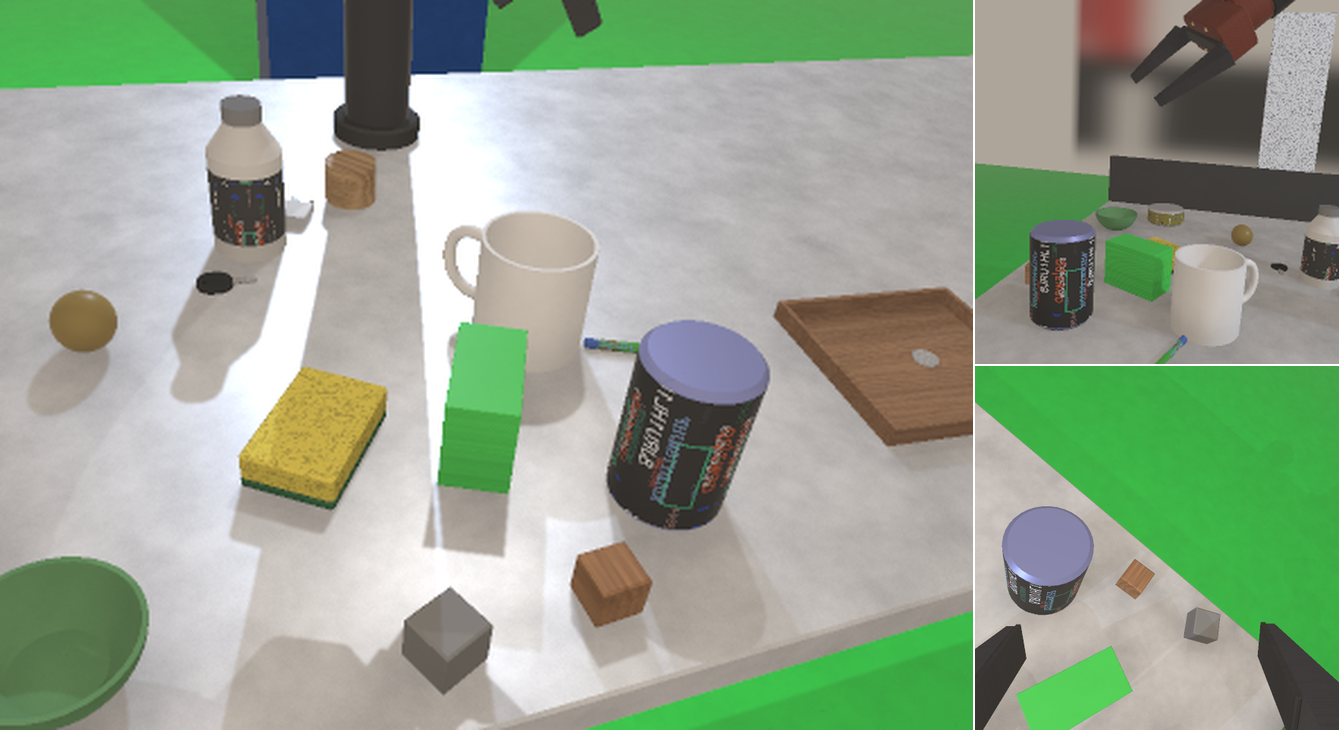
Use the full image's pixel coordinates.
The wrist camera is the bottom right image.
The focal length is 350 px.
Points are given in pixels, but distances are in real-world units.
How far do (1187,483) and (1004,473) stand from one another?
1.02 meters

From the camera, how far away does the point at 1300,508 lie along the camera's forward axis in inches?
61.15

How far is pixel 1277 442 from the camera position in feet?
5.53

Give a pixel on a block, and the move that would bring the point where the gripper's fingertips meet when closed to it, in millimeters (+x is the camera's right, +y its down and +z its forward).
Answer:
[1075, 693], offset (-64, 91, 178)

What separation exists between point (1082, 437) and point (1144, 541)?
465 mm

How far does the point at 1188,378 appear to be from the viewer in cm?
165.6

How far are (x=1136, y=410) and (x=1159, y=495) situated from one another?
0.41 metres

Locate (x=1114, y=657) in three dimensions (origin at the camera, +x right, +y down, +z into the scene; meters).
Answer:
(-0.039, 0.100, 0.323)

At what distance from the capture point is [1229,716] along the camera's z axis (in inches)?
15.76

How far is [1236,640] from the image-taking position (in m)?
0.44

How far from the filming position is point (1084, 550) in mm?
307

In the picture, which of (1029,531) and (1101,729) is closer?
(1029,531)

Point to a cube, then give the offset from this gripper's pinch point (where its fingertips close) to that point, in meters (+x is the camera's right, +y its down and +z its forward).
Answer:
(1135, 579), offset (-0.019, 0.003, 0.276)

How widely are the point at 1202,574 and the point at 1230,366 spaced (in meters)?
1.19

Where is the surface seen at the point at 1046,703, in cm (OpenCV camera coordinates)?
(-9.0, 12.7, 29.1)

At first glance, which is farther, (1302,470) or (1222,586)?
(1302,470)

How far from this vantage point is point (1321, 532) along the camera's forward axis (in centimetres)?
153.4

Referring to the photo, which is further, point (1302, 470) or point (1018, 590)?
point (1302, 470)

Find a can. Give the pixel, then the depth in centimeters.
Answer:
(1046, 558), 29.3 centimeters

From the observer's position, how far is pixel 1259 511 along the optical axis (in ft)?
4.80
